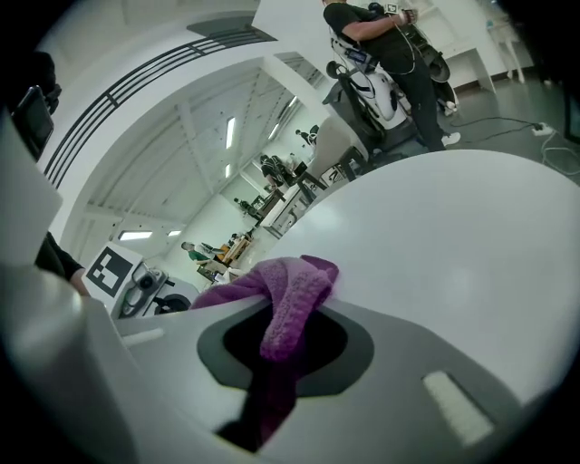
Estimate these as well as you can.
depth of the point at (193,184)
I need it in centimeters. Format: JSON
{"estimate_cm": 386}

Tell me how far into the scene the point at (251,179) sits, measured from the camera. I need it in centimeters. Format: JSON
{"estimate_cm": 520}

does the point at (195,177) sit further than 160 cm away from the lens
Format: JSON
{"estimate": true}

